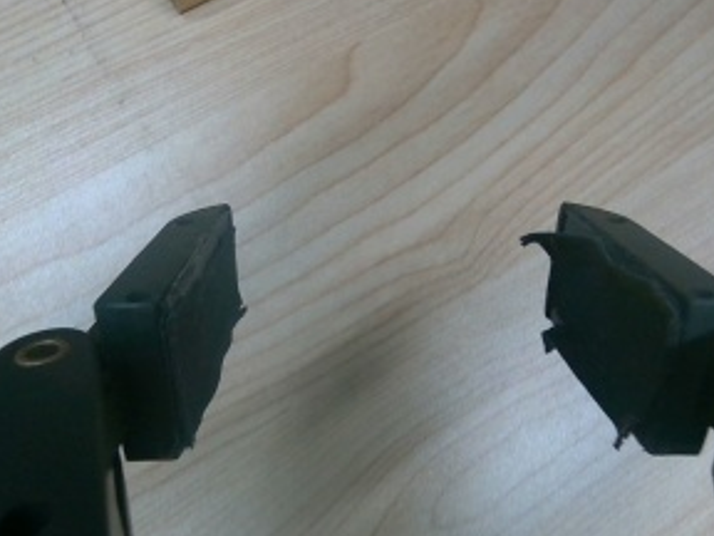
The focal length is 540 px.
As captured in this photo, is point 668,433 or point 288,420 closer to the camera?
point 668,433

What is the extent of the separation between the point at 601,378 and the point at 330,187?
0.094 m

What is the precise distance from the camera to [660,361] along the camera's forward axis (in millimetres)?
76

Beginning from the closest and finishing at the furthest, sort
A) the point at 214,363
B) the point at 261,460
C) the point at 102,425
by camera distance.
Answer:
the point at 102,425
the point at 214,363
the point at 261,460

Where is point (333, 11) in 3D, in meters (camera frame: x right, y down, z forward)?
(-0.008, -0.083, 0.173)

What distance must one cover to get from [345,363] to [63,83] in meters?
0.120

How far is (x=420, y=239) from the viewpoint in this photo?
0.515ft

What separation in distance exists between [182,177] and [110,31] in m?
0.055

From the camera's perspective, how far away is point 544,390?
0.489ft

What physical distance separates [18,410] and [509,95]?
156 mm

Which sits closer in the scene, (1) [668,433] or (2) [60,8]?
(1) [668,433]

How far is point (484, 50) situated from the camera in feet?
0.567

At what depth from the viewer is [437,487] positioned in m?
0.142

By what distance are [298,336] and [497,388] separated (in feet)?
0.185

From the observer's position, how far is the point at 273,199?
157 millimetres

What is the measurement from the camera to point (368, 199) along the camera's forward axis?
0.159 m

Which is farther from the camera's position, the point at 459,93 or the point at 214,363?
the point at 459,93

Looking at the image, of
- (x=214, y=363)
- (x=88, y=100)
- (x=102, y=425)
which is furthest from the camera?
(x=88, y=100)

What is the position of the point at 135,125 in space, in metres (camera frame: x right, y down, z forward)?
(-0.066, -0.043, 0.160)

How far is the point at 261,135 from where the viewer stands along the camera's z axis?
0.530 feet

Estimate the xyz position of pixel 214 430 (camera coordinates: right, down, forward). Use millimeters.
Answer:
(-37, 42, 142)

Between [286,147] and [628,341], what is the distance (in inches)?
4.36

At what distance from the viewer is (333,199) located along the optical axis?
0.158m
